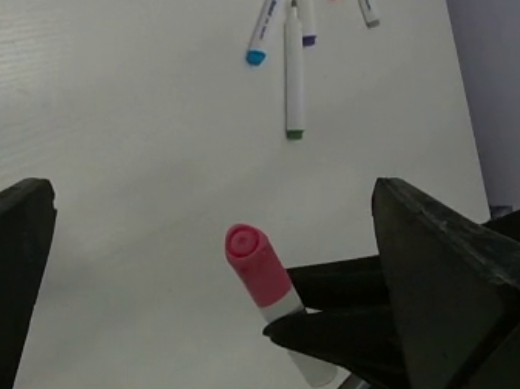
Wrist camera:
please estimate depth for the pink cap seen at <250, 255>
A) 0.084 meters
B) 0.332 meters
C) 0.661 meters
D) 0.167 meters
D)
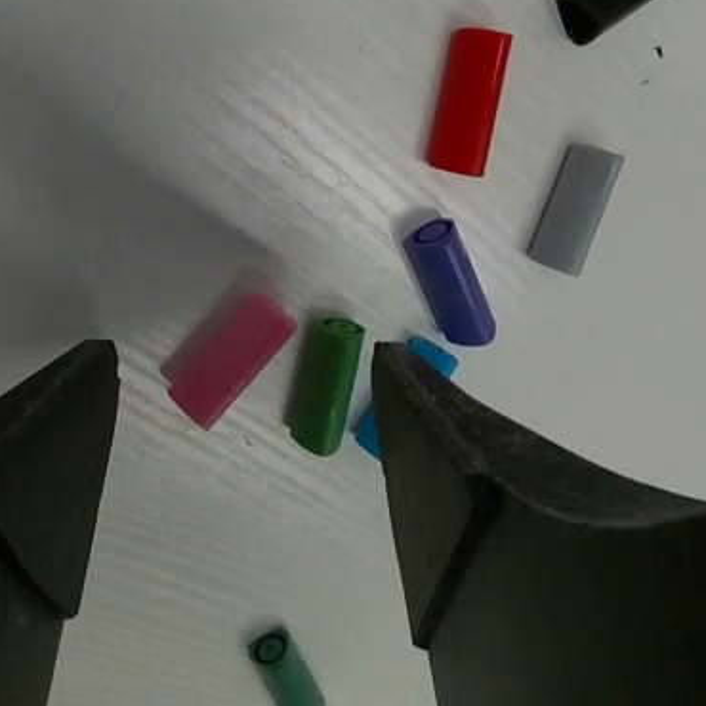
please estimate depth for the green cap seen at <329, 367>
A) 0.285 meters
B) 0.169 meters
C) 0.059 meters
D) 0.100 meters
B)
